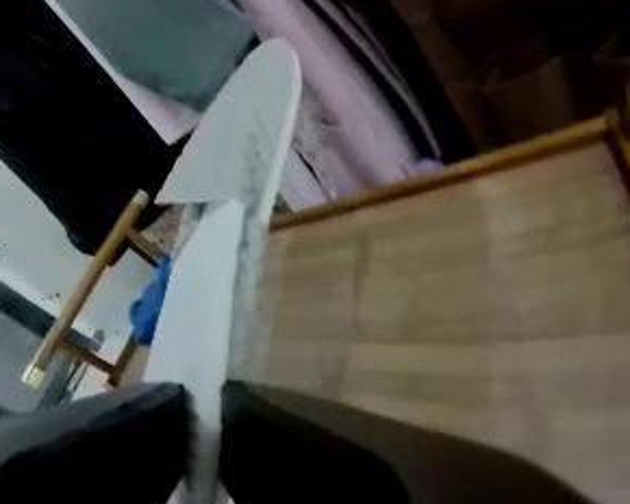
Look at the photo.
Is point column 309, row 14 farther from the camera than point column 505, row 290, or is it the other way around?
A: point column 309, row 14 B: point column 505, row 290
A

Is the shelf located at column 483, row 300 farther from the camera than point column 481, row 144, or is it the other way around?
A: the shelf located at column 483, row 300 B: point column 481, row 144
B

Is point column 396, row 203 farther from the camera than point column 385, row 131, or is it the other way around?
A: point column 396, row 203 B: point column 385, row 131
B

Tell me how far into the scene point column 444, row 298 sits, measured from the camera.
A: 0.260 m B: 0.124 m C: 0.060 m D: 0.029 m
A

